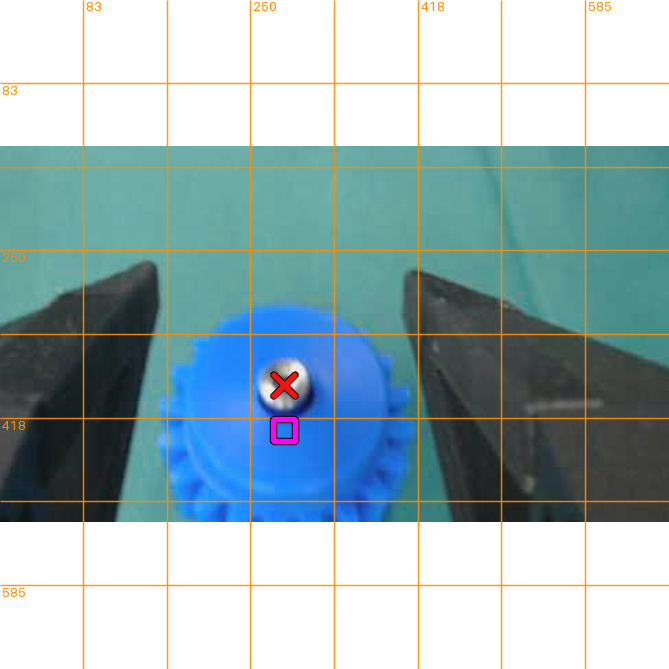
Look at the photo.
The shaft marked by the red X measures 12 mm across.
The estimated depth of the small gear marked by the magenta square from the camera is 208 mm.
